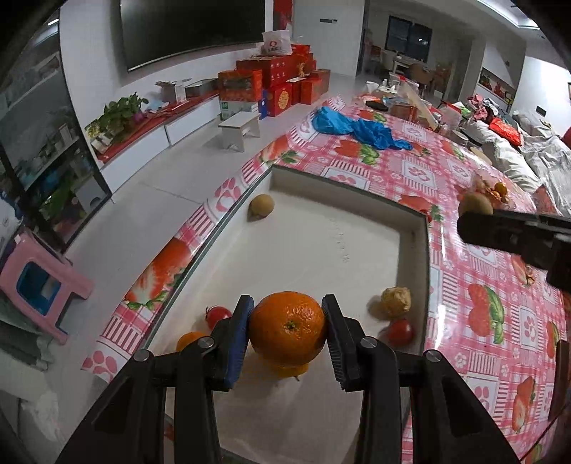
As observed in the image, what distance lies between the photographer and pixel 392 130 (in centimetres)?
47.2

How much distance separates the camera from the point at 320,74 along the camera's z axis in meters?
2.02

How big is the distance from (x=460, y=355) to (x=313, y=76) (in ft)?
9.24

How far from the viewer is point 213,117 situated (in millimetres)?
1598

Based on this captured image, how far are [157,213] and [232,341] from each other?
1.16 m

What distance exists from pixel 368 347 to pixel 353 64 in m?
4.79

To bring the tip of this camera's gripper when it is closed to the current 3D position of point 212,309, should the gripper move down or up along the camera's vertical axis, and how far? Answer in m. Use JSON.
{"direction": "down", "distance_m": 0.020}

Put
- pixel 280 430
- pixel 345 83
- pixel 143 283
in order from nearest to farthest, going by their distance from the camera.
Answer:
pixel 280 430
pixel 143 283
pixel 345 83

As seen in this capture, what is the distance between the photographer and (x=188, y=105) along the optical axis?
1.26 meters

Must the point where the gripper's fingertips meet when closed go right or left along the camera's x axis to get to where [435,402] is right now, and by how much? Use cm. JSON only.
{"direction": "right", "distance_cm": 4.5}

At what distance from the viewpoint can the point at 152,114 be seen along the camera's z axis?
1164 mm

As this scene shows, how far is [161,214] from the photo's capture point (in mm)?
1005

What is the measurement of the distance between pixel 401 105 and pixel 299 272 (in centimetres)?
82.0

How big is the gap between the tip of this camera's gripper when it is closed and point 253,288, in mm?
82

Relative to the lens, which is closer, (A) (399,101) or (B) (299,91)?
(A) (399,101)

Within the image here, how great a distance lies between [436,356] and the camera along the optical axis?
6.1 cm

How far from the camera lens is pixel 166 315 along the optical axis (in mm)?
155

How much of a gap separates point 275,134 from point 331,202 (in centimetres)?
147.5

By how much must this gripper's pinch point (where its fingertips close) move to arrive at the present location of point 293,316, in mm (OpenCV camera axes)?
(3, -3, -37)

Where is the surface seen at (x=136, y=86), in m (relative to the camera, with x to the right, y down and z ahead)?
(-1.085, -1.127, 0.986)

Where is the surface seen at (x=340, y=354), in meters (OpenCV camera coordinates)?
(0.020, 0.041, 0.073)

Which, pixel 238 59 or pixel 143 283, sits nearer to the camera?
pixel 143 283

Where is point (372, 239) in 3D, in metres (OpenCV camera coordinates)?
(0.100, -0.006, 0.247)

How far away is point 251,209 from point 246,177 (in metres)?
0.05

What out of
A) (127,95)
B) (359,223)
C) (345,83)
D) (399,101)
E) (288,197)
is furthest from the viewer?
(345,83)

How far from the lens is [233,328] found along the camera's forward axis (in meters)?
0.09

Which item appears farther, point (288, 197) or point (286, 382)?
point (288, 197)
